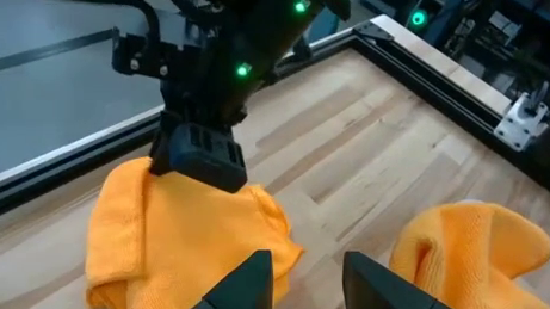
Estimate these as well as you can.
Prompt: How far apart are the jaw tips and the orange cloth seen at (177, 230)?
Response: 243mm

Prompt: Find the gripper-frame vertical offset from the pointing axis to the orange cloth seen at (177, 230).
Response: 80mm down

